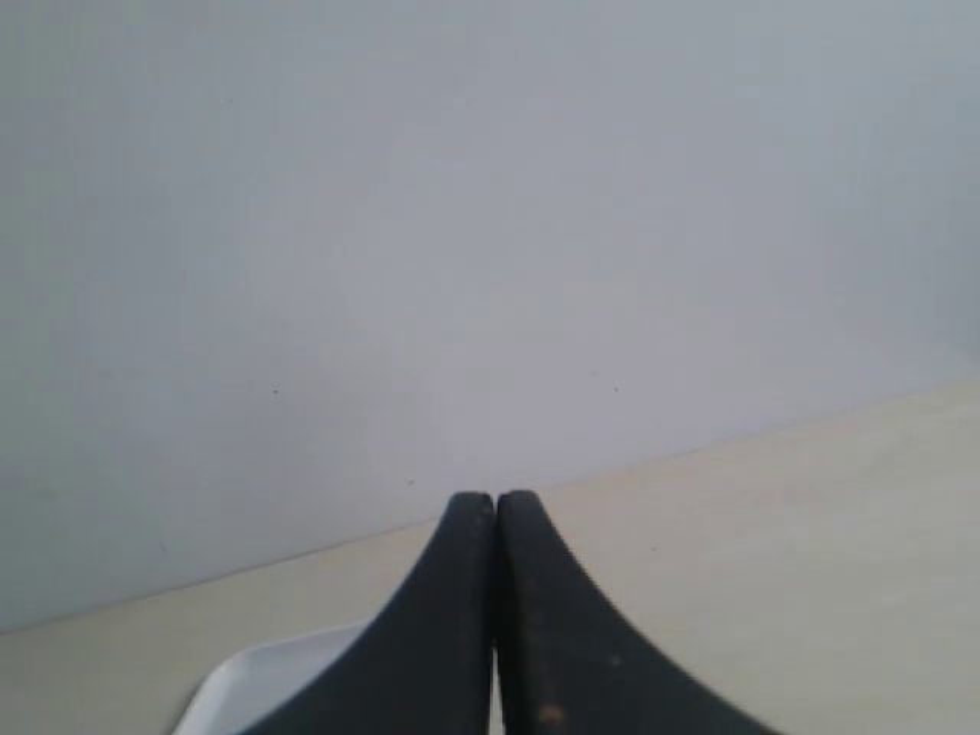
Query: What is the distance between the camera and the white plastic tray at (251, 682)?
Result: 54.9 centimeters
